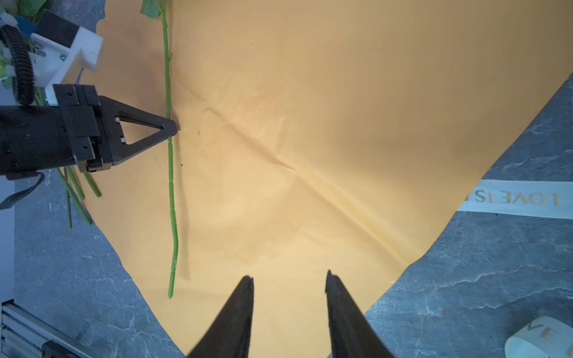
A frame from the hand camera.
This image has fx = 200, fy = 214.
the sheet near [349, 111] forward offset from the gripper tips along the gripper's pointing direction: 14.3 centimetres
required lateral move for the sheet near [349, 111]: right
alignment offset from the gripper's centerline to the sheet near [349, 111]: 6.3 centimetres to the right and 4.8 centimetres up
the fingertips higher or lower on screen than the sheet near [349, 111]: lower
